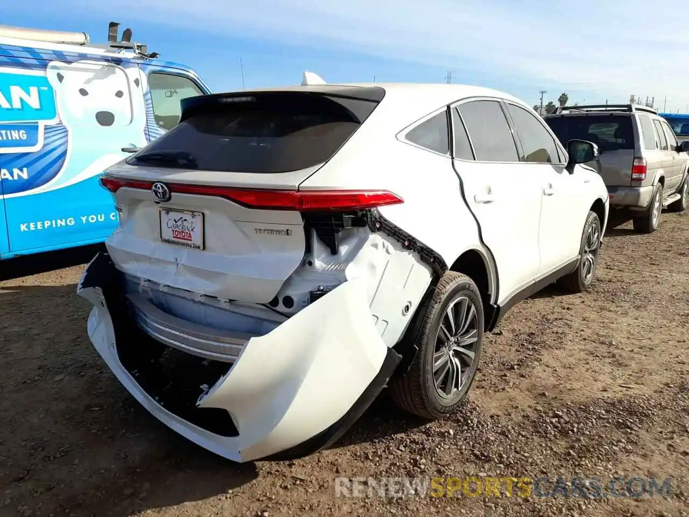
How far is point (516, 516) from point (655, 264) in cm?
519

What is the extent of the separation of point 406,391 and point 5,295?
14.1ft

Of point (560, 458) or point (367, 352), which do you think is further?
point (560, 458)

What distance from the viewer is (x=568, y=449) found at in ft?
9.21

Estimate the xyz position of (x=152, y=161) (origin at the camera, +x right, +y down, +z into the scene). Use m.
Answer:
(-0.99, -0.50, 2.85)

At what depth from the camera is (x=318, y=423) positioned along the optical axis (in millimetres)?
2232

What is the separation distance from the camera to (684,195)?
11.1m

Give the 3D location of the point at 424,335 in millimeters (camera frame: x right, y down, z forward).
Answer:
(385, 372, 2676)

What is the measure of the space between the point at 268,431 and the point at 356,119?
1.42m

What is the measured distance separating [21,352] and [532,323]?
155 inches

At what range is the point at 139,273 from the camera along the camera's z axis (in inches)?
111

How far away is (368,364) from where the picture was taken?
232 cm

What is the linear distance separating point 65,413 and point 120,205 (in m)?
1.27

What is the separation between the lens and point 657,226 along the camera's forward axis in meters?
8.95

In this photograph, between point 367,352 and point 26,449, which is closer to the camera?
point 367,352

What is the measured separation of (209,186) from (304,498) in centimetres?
146

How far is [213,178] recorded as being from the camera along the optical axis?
7.83 ft

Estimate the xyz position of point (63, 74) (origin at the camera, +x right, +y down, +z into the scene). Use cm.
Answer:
(-283, -186, 559)

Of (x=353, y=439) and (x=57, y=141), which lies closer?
(x=353, y=439)

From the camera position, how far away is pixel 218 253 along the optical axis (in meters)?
2.45

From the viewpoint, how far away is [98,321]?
10.1 ft

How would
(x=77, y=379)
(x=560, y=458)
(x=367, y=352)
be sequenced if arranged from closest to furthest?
(x=367, y=352)
(x=560, y=458)
(x=77, y=379)

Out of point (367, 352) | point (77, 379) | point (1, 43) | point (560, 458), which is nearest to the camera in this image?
point (367, 352)
